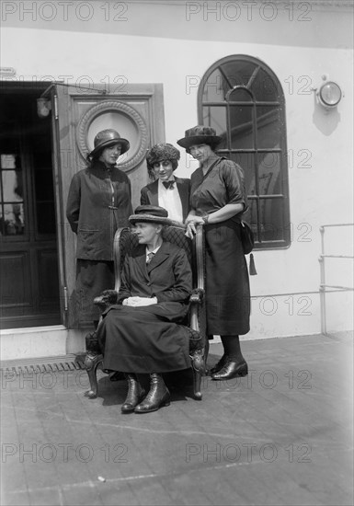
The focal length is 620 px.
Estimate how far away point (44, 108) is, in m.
6.18
